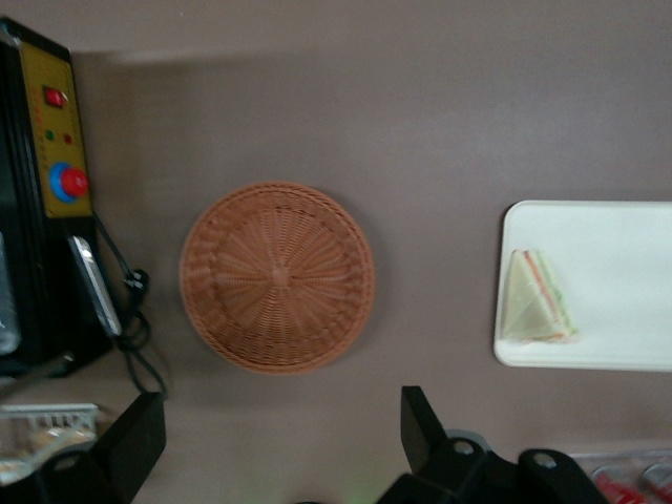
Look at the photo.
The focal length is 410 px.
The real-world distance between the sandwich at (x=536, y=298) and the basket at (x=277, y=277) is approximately 16 in.
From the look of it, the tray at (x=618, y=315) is 25 in from the camera.
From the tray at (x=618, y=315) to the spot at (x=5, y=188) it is 35 in.
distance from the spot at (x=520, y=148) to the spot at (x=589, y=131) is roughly 4 in
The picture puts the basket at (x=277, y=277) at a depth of 26 in.
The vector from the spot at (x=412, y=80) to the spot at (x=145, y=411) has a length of 24 in.
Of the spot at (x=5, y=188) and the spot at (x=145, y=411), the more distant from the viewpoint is the spot at (x=5, y=188).
